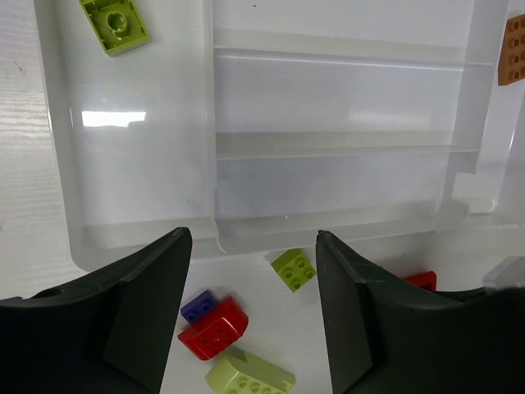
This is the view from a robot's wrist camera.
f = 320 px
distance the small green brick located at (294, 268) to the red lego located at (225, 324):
3.3 inches
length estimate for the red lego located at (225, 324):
2.3 inches
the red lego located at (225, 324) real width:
1.4 inches
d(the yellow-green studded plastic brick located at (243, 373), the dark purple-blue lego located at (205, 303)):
3.0 inches
